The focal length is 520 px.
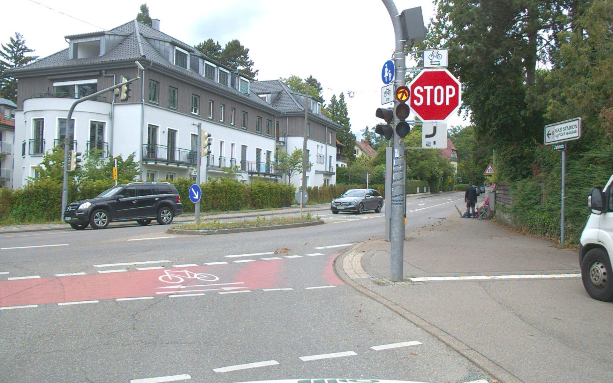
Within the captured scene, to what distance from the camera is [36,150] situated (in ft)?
115

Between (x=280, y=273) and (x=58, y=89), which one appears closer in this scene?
(x=280, y=273)

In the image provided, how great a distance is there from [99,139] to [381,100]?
30.9 meters

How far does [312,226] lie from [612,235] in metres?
14.4

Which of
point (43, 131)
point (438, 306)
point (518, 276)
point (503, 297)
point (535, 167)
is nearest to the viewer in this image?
point (438, 306)

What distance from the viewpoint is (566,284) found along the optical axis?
8546 millimetres

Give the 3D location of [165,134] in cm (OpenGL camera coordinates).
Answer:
(-1061, 372, -3735)

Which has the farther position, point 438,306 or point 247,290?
point 247,290

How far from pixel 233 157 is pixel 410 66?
3870cm

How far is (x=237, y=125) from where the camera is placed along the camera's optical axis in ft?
154

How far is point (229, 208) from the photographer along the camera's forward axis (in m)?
33.7

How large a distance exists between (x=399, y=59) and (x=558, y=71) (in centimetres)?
752

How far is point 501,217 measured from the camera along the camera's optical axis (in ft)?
77.1

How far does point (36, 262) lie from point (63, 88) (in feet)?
104

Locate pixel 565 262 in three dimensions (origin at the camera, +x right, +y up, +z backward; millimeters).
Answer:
(5363, -1487, -10872)

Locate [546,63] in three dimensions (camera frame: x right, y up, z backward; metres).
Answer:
(7.30, 3.70, -16.05)

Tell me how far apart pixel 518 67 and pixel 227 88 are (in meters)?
31.9

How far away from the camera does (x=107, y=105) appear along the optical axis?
117ft

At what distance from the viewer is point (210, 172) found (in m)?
42.8

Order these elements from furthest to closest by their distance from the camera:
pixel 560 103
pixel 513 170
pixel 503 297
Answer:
pixel 513 170
pixel 560 103
pixel 503 297

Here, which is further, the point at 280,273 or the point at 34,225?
the point at 34,225

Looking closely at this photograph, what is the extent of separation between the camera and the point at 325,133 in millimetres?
65985

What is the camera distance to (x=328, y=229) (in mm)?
19539
